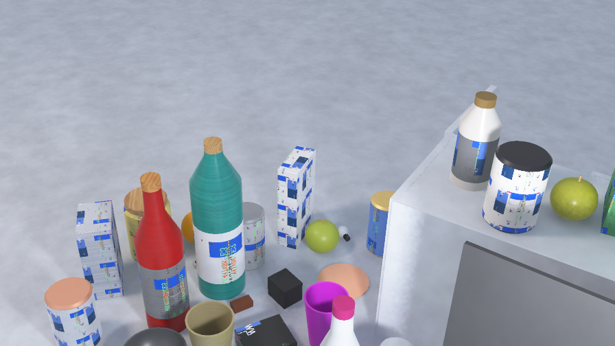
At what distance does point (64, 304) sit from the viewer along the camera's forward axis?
1.002m

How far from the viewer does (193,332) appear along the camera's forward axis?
0.978 meters

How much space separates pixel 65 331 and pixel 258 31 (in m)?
1.471

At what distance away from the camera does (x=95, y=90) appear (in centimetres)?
186.0

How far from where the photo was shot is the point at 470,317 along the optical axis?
0.757m

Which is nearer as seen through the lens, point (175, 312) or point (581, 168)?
point (175, 312)

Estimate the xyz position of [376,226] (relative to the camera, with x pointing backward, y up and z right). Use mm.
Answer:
(-1241, -104, 133)

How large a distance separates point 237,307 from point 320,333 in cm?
17.4

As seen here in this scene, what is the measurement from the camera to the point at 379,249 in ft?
4.153

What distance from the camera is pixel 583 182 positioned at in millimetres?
891

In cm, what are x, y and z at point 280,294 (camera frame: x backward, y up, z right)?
(-114.7, -21.8, -4.8)

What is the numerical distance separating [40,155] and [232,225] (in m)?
0.717

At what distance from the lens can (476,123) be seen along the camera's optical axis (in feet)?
3.000

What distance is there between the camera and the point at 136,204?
118.3 cm

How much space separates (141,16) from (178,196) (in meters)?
1.177

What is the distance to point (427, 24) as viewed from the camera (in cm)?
237.3

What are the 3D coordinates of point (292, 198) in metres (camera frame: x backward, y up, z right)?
(-1.226, -0.048, -0.030)

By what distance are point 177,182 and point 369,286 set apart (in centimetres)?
53.2

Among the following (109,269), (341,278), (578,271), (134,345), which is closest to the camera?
(578,271)

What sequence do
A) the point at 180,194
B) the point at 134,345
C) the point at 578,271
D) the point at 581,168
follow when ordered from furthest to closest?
1. the point at 581,168
2. the point at 180,194
3. the point at 134,345
4. the point at 578,271

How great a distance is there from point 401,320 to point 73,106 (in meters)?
1.160

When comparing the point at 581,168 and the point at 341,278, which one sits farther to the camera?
the point at 581,168
